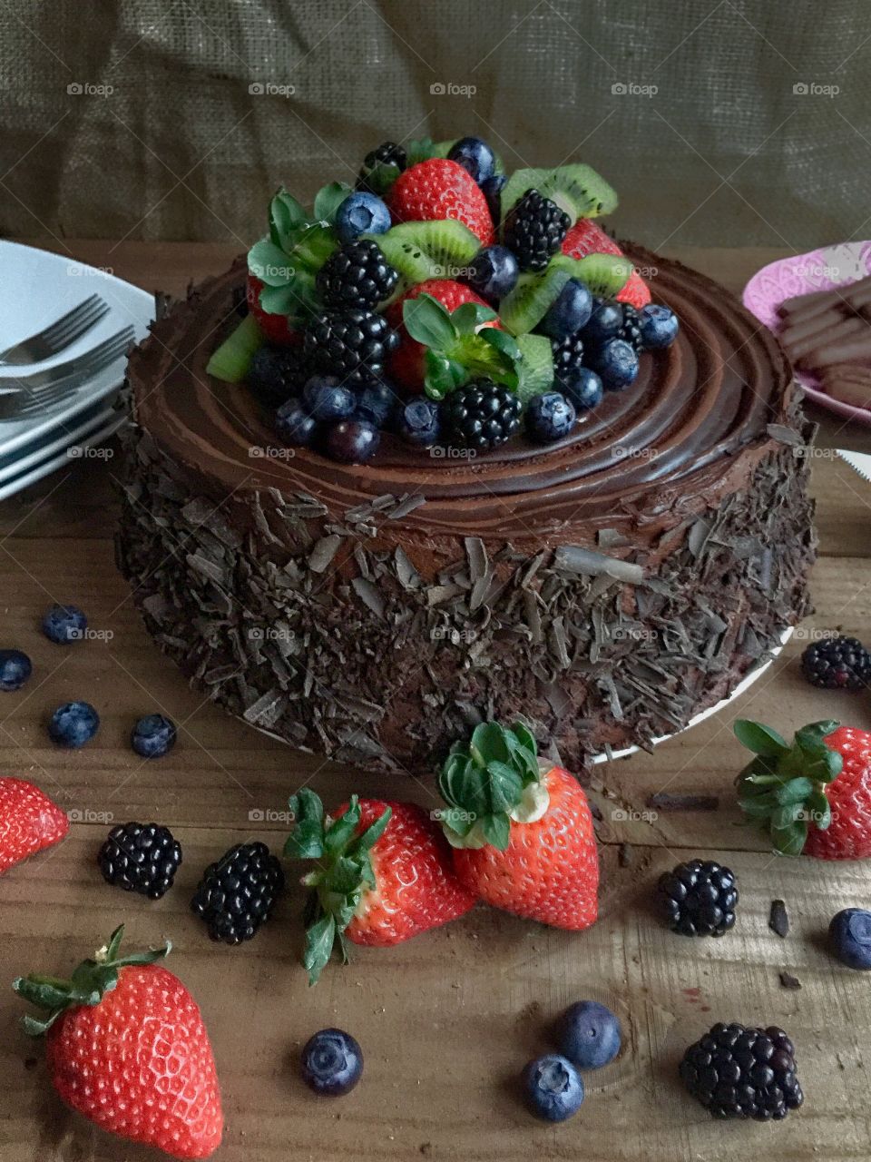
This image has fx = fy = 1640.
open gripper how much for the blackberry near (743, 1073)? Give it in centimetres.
2.2 cm
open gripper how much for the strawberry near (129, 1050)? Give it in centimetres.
3.8 cm
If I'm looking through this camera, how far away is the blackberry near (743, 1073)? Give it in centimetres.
39.2 cm
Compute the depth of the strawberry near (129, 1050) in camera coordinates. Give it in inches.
14.9 in
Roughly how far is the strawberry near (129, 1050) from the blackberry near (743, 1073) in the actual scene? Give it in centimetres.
14.5 cm
